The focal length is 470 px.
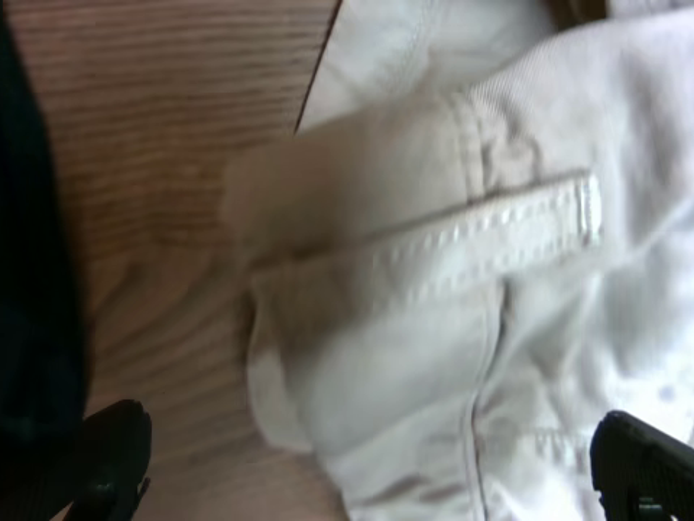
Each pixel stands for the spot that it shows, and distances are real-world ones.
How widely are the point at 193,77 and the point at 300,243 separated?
6.7 cm

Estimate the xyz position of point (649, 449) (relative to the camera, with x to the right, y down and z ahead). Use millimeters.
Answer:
(50, 31, 74)

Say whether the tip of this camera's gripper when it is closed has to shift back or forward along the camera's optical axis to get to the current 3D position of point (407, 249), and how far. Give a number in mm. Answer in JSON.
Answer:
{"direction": "forward", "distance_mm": 78}

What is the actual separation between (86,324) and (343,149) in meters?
0.113

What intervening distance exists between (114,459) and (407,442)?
0.134 m

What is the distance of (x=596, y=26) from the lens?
17.2cm

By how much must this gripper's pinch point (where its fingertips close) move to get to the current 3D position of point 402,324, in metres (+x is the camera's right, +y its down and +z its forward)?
(0.016, -0.010, 0.082)

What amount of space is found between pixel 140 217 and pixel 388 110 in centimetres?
9.6

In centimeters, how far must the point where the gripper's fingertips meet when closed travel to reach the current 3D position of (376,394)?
9.0

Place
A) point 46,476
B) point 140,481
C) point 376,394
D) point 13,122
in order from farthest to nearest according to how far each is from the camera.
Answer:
1. point 376,394
2. point 13,122
3. point 140,481
4. point 46,476

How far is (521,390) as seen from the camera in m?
0.196

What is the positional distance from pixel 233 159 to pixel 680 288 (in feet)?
0.625

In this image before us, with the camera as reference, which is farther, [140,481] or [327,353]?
[327,353]

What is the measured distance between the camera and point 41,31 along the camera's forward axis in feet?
0.511

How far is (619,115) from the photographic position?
0.579 ft

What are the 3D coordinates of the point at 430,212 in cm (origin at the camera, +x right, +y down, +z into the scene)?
(3.1, -1.8, 17.3)

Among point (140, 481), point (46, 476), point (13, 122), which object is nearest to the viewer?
point (46, 476)

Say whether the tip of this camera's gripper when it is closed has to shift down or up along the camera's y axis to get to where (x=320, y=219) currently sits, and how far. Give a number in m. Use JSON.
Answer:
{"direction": "up", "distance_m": 0.049}

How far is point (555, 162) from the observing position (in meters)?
0.178

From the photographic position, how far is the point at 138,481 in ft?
0.315

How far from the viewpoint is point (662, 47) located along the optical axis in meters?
0.172

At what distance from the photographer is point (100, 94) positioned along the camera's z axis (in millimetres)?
161

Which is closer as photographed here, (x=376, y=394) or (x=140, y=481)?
(x=140, y=481)

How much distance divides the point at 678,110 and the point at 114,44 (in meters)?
0.207

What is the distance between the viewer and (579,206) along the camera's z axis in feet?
0.592

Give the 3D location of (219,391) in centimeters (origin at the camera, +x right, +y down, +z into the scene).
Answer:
(-4.9, 5.1, 18.5)

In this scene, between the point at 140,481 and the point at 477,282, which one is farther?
the point at 477,282
